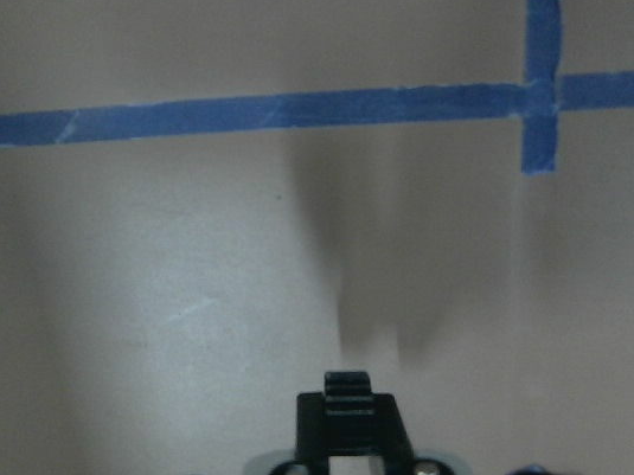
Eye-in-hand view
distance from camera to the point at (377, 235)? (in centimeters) 17.0 cm
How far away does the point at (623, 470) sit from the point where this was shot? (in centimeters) 18.9 cm
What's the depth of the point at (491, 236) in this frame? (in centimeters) 16.9 cm
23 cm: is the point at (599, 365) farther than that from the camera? no
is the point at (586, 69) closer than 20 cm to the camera yes
